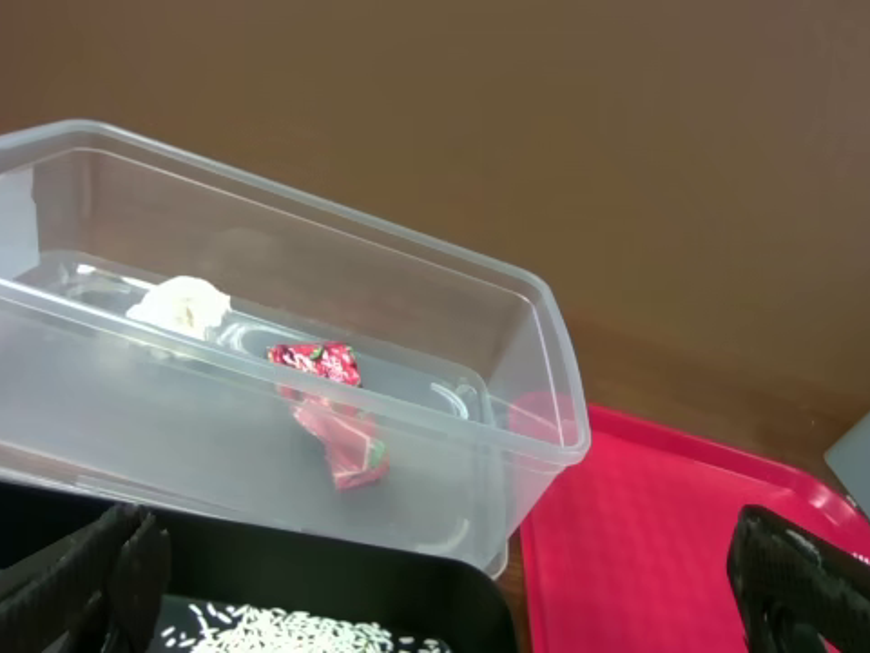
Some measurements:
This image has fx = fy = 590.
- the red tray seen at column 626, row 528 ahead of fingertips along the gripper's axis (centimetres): 20.8
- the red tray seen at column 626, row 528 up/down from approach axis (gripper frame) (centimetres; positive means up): -20.6
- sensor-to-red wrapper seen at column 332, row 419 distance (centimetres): 23.6
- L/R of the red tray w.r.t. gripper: right
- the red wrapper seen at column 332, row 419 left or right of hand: left
